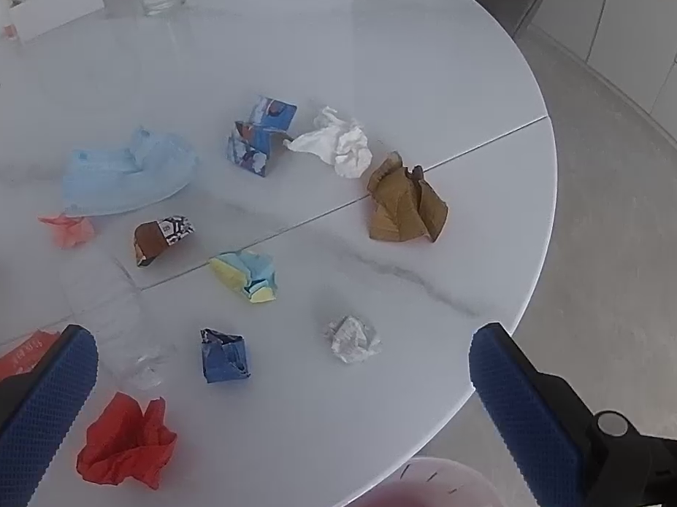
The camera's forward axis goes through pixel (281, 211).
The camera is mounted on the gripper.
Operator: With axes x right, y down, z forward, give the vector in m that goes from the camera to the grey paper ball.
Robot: (0.051, 0.101, 0.320)
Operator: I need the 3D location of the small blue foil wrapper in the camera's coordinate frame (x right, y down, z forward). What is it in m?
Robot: (-0.043, 0.116, 0.326)
